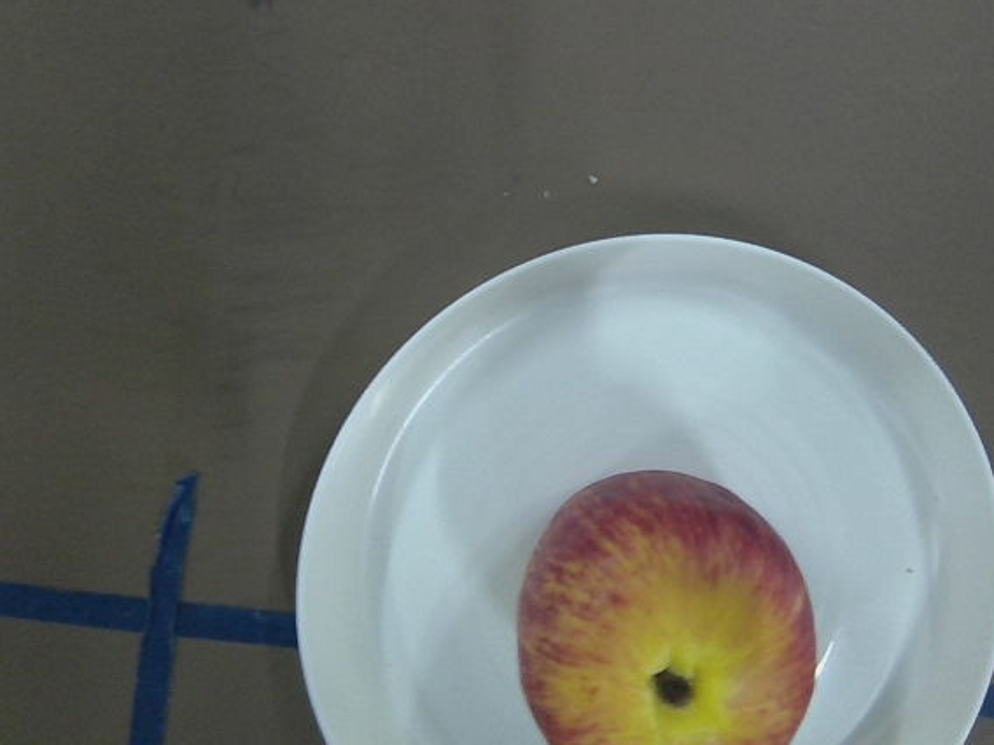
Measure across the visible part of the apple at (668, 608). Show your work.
True span ≈ 6.5 cm
Edge pixels: (518, 608), (811, 608)
Span in the image = 811 − 518 = 293 px
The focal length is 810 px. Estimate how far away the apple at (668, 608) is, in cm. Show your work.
Depth = focal length × true span ÷ span in the image = 810 × 6.5 ÷ 293 = 18.0 cm
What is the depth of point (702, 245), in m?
0.212
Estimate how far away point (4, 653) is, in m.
0.221
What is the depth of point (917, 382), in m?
0.217
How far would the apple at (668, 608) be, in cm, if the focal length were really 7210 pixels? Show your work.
Depth = focal length × true span ÷ span in the image = 7210 × 6.5 ÷ 293 = 159.9 cm
